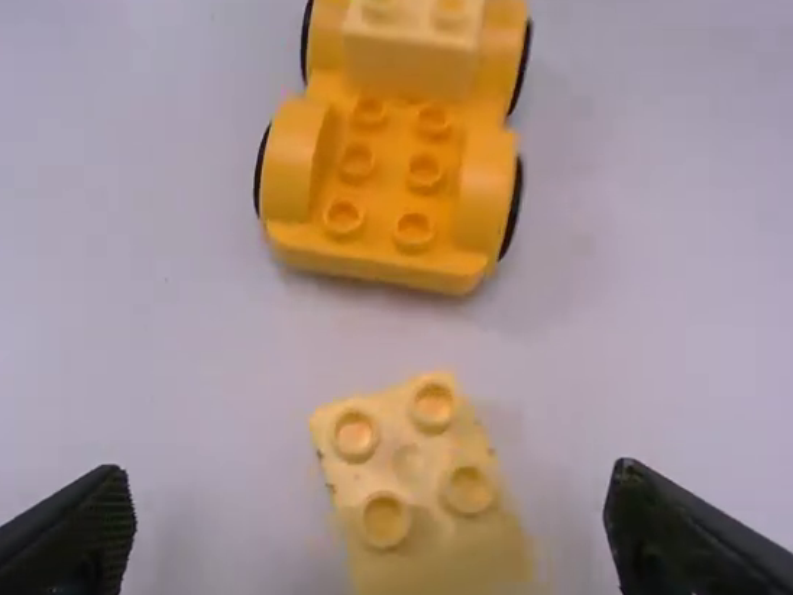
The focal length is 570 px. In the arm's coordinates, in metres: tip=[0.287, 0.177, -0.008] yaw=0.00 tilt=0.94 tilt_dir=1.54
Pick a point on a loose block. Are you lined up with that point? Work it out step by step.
Loose block: at (427, 490)
Where the gripper would land if lowered vertically: (366, 500)
Offset right in the picture ≈ 0.011 m
Offset up in the picture ≈ 0.001 m
Picture right, in the arm's axes = (cos(yaw), sin(yaw)) = (cos(0.00), sin(0.00)) = (1.000, 0.000)
Picture up, in the arm's axes = (-sin(yaw), cos(yaw)) = (0.000, 1.000)
Move = offset right × picture right + offset up × picture up = 0.011 × (1.000, 0.000) + 0.001 × (0.000, 1.000) = (0.011, 0.001) m
Target = tip + move = (0.287, 0.177) + (0.011, 0.001) = (0.298, 0.178) m
Length of the move = √(0.011² + 0.001²) = 0.011 m
Lined up (within 0.02 m)? 0.011 < 0.02, so yes
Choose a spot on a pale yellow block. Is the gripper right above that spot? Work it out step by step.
Pale yellow block: at (413, 42)
Where the gripper would land if lowered vertically: (366, 500)
Offset right in the picture ≈ 0.010 m
Offset up in the picture ≈ 0.096 m
Picture right, in the arm's axes = (cos(yaw), sin(yaw)) = (cos(0.00), sin(0.00)) = (1.000, 0.000)
Picture up, in the arm's axes = (-sin(yaw), cos(yaw)) = (0.000, 1.000)
Move = offset right × picture right + offset up × picture up = 0.010 × (1.000, 0.000) + 0.096 × (0.000, 1.000) = (0.010, 0.096) m
Target = tip + move = (0.287, 0.177) + (0.010, 0.096) = (0.297, 0.273) m
Length of the move = √(0.010² + 0.096²) = 0.097 m
Lined up (within 0.02 m)? 0.097 ≥ 0.02, so no
